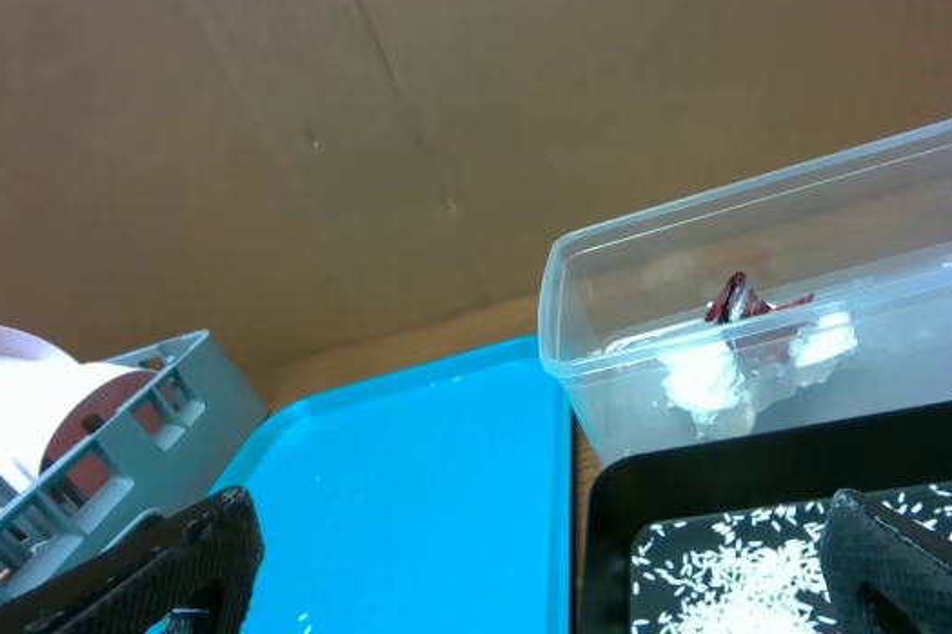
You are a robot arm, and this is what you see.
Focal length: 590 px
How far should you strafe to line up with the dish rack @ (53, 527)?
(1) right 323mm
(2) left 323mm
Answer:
(2)
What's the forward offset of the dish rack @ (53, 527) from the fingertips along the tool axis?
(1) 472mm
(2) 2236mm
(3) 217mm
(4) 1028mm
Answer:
(3)
